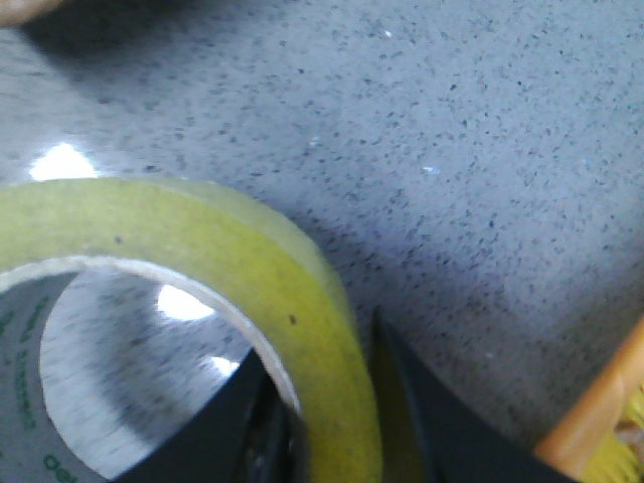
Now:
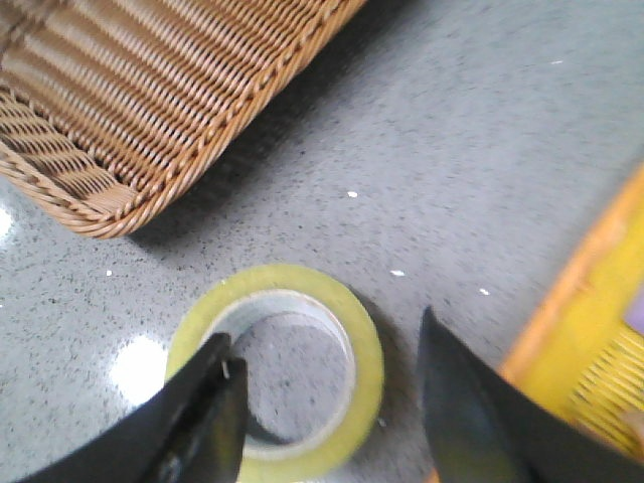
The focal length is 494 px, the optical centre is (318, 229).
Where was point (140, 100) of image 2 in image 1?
out of view
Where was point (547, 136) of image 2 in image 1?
out of view
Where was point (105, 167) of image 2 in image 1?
out of view
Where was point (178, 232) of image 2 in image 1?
[105, 41]
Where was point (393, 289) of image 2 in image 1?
[420, 191]
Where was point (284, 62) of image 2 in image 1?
out of view
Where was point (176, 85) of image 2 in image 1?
out of view
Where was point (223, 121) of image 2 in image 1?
out of view
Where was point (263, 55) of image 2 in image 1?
out of view
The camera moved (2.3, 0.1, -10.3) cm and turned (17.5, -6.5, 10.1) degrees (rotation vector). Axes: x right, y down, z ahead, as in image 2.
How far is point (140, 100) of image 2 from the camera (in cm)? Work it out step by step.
Same point in image 1: out of view, so can't triangulate
Depth ≈ 34.8 cm
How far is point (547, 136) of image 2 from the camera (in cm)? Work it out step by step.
Same point in image 1: out of view, so can't triangulate
Depth ≈ 33.7 cm
